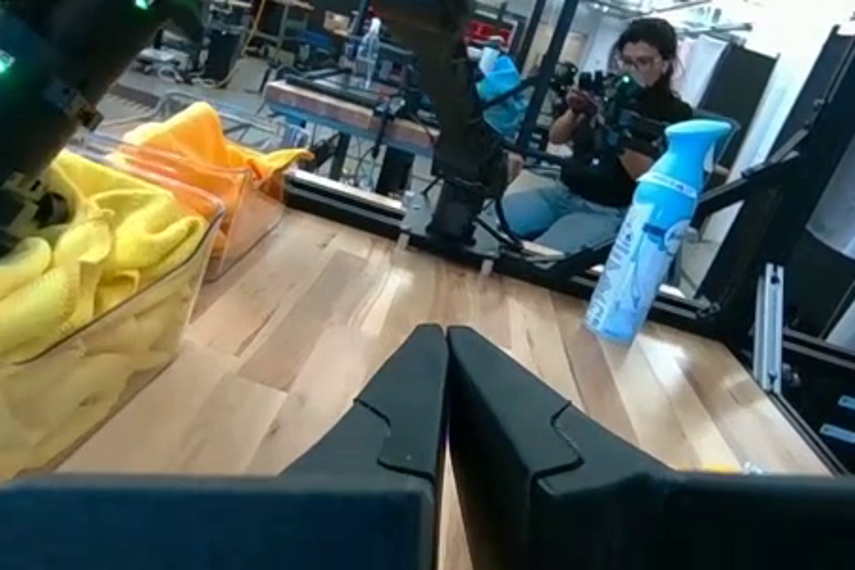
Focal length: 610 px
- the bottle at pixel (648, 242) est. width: 5.7 cm.
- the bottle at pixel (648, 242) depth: 62.2 cm.
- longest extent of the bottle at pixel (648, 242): 24.5 cm.
